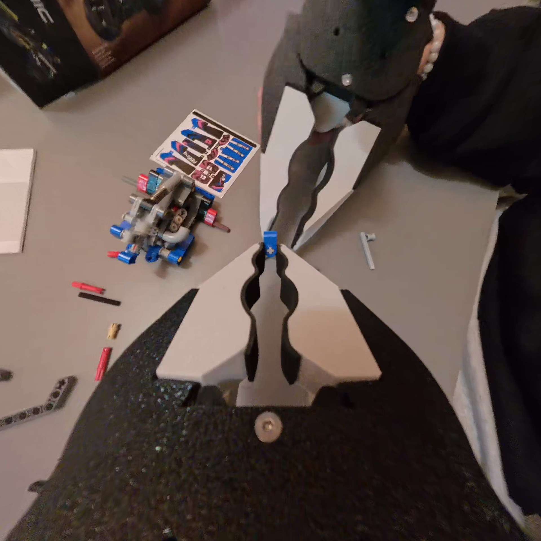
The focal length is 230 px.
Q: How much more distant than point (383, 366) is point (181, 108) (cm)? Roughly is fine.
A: 18 cm
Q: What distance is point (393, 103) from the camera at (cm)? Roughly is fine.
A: 14 cm
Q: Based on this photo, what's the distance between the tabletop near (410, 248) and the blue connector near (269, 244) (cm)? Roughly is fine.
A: 18 cm
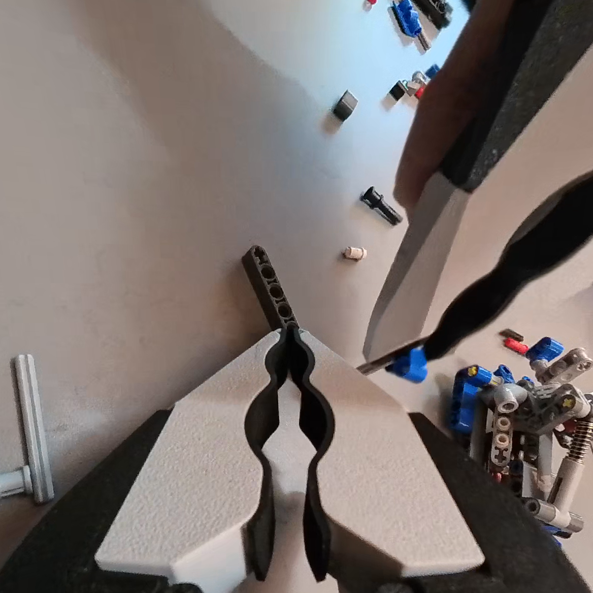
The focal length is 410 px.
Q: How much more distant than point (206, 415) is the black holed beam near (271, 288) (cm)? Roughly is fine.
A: 7 cm
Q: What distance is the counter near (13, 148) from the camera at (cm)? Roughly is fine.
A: 14 cm
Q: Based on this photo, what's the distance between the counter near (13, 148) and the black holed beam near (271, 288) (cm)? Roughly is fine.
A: 9 cm
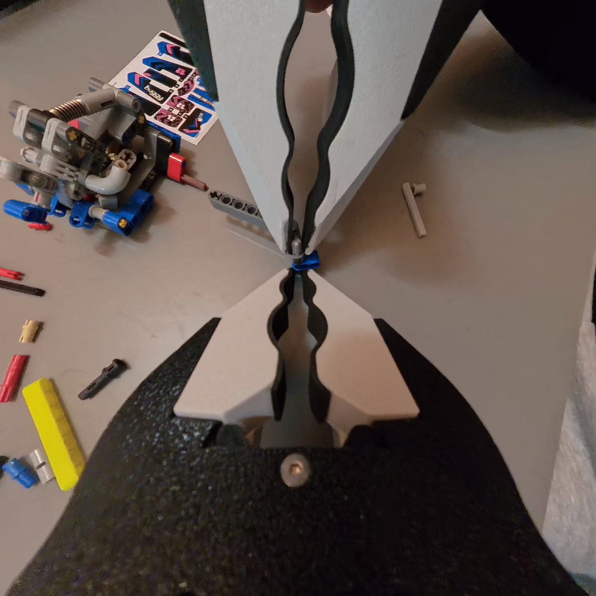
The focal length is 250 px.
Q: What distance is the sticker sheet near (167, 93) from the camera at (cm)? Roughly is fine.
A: 18 cm
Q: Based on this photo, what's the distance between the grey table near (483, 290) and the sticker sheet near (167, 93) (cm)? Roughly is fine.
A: 26 cm
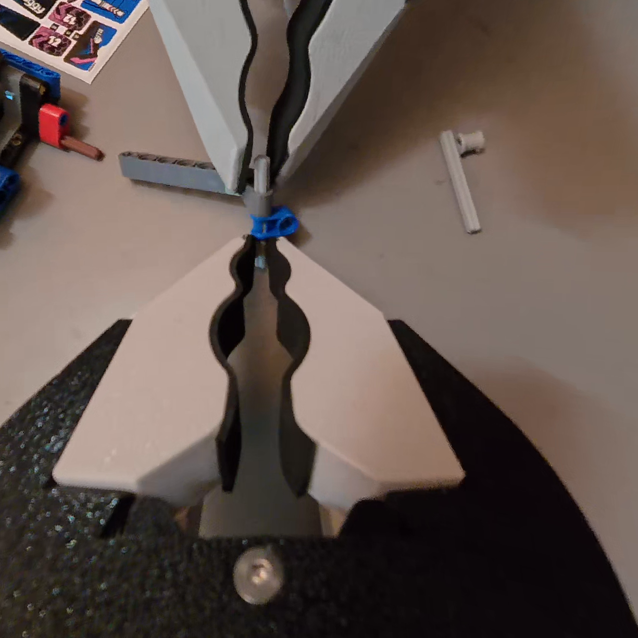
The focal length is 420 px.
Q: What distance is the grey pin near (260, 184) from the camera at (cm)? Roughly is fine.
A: 13 cm
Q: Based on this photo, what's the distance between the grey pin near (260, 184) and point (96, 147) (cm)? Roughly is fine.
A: 8 cm
